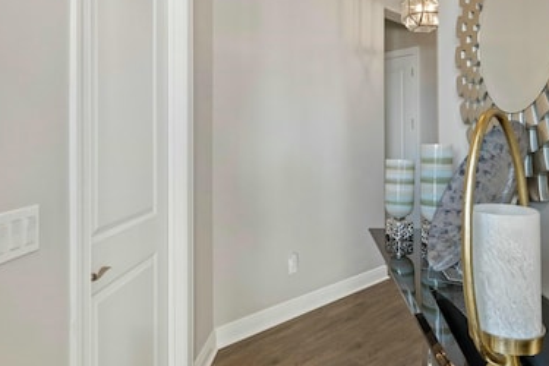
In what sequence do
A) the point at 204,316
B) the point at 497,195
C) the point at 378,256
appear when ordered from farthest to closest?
the point at 378,256 > the point at 204,316 > the point at 497,195

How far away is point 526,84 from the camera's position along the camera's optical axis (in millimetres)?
1102

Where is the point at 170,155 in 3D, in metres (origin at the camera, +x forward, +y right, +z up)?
(2.02, -0.48, 0.13)

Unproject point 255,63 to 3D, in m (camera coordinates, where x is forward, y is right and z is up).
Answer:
(2.72, -0.12, 0.80)

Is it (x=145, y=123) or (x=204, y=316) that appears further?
(x=204, y=316)

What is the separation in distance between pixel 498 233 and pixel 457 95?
1280 mm

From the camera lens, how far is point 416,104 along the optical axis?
4.38 meters

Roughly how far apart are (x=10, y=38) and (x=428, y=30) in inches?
112

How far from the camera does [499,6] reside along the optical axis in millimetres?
1234

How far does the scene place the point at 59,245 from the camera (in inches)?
46.7

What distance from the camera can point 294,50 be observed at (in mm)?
2946

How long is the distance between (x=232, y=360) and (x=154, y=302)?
772 millimetres

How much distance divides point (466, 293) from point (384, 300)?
2832mm

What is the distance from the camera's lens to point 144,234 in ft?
6.04

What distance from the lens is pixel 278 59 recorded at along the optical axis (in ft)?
9.35

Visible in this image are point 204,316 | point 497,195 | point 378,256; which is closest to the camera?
point 497,195

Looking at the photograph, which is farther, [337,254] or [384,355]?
[337,254]

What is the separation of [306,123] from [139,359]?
73.7 inches

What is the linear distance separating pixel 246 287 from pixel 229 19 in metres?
1.72

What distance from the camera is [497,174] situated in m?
1.00

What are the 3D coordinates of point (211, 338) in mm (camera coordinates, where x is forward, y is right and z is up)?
(2568, -356, -910)

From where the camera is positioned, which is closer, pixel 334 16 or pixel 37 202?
pixel 37 202

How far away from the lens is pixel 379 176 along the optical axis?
3.67 meters
